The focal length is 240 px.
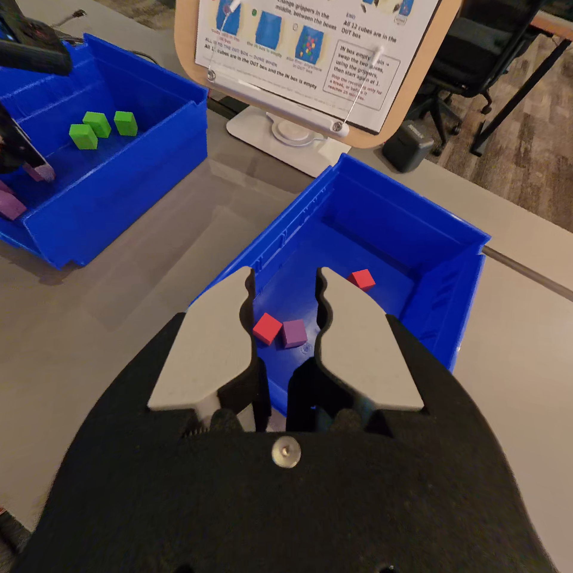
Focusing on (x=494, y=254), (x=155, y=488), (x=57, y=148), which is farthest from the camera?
(x=494, y=254)

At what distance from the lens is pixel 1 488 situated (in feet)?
0.683

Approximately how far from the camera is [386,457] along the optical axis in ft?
0.161

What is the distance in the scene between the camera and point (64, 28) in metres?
0.554

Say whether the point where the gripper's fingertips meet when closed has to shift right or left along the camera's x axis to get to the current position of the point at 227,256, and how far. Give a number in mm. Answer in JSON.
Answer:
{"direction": "left", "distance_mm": 83}

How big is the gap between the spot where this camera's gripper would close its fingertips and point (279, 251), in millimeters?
156

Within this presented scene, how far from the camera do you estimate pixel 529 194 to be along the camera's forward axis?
172.1 centimetres

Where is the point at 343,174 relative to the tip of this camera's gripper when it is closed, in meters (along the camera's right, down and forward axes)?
(0.080, -0.148, 0.191)

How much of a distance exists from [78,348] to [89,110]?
1.271 ft

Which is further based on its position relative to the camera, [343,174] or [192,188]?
[192,188]

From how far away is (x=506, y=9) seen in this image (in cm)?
123.7

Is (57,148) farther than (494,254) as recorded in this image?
No

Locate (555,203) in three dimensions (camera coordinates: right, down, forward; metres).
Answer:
(1.921, -0.589, 1.717)

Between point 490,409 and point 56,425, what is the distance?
483 mm

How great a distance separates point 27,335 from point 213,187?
0.301 meters

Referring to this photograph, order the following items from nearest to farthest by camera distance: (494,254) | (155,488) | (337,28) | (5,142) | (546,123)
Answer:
(155,488) < (5,142) < (337,28) < (494,254) < (546,123)

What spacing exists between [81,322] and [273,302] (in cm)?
22.5

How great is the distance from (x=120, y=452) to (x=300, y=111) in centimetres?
39.1

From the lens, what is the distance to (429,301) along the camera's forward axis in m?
0.308

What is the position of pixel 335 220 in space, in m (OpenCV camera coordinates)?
(0.081, -0.109, 0.397)

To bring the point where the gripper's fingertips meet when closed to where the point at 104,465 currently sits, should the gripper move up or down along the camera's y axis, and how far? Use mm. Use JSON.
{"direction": "down", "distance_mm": 46}

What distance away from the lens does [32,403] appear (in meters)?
0.238

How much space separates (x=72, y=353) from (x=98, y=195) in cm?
17.5

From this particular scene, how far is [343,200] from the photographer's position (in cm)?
36.4

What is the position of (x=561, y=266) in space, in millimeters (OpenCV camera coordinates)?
(496, -35, 433)

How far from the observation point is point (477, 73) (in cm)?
142.7

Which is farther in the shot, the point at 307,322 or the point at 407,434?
the point at 307,322
